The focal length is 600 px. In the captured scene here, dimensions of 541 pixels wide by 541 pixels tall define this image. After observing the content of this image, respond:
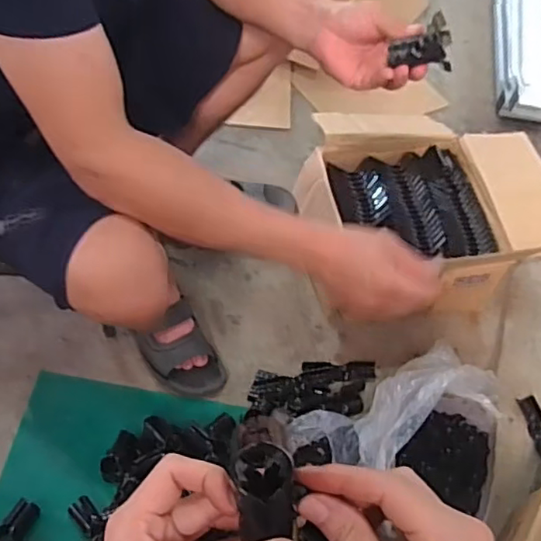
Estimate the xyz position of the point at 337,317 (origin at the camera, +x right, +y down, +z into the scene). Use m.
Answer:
(0.120, 0.097, 1.127)

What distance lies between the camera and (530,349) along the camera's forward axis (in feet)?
3.732

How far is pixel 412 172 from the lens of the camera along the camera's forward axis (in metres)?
1.232

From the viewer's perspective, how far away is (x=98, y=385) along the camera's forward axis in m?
0.981

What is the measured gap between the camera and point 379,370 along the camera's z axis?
3.489 feet

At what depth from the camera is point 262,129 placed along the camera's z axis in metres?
1.436

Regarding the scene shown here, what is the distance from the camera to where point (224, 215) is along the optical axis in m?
0.672

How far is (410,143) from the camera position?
4.144 ft

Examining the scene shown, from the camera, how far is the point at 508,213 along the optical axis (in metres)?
1.144

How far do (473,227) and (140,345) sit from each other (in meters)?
0.631

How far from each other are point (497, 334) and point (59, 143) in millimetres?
844

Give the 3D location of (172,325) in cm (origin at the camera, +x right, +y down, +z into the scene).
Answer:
(-16.6, 9.8, 100.3)

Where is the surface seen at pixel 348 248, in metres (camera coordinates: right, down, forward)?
(0.079, -0.015, 0.667)

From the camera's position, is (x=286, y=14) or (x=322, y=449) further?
(x=322, y=449)

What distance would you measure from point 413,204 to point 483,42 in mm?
739

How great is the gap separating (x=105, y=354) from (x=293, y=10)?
573mm

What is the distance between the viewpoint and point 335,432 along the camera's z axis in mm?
922

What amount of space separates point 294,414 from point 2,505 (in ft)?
1.562

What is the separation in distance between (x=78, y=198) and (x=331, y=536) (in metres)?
0.511
